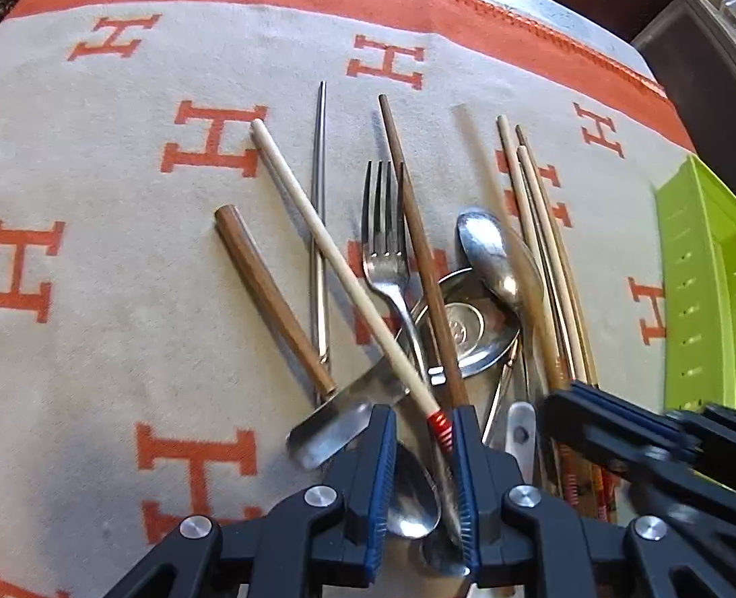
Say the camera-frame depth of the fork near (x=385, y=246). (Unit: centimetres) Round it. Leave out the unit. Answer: 18
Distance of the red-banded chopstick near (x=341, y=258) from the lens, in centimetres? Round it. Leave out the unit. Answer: 17
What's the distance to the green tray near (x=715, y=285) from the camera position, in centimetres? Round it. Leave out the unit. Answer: 18
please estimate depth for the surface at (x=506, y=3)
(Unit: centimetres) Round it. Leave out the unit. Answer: 31
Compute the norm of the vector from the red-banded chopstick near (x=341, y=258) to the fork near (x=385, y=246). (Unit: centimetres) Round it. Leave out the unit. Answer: 2
